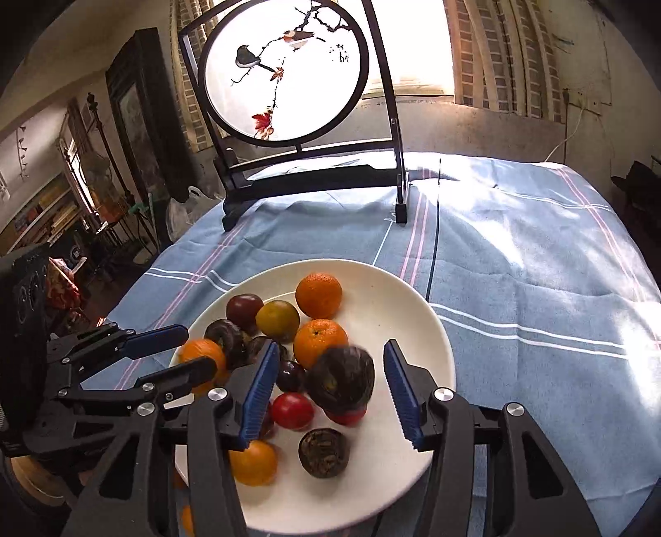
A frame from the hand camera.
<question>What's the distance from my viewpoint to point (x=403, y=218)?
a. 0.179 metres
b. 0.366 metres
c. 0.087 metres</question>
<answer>b. 0.366 metres</answer>
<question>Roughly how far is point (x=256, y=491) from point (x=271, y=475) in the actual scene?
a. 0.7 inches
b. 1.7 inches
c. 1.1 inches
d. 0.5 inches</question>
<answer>c. 1.1 inches</answer>
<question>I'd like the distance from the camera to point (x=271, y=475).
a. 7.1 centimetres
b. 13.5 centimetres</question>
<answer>b. 13.5 centimetres</answer>
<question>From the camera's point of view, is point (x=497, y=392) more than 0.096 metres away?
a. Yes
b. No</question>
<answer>a. Yes</answer>
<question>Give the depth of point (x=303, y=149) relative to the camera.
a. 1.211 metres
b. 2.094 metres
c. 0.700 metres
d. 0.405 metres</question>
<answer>d. 0.405 metres</answer>
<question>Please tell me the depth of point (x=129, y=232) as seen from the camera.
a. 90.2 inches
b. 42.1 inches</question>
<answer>a. 90.2 inches</answer>
